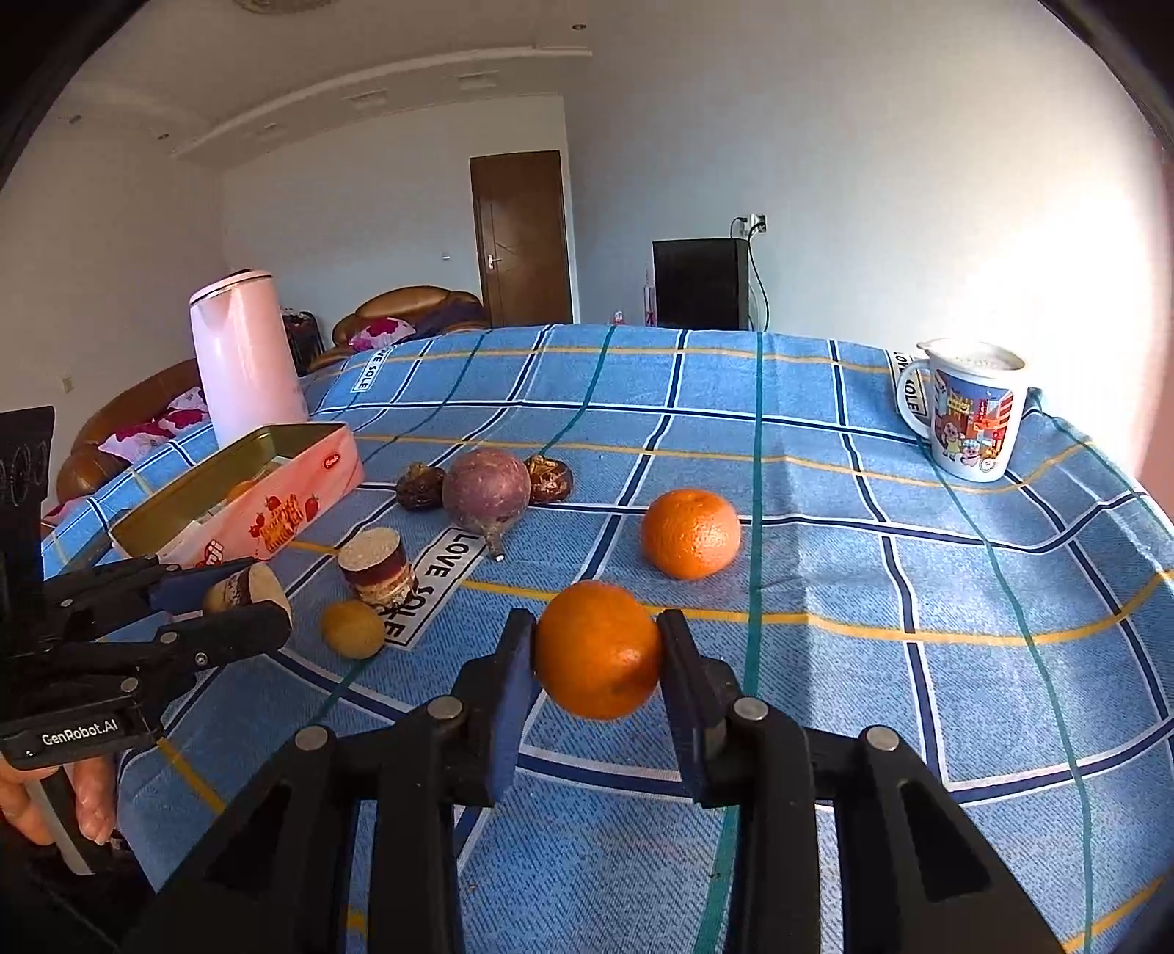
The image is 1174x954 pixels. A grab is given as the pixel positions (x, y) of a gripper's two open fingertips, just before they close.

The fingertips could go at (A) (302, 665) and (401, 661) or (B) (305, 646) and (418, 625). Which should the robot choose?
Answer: B

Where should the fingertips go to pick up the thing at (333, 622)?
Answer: [[308, 642], [414, 630]]

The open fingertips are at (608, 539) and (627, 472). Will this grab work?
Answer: No

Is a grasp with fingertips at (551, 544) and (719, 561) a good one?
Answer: No

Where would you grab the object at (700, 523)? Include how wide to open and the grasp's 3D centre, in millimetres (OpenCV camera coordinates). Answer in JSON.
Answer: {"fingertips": [[611, 569], [754, 528]], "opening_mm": 78, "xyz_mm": [46, 20, 212]}

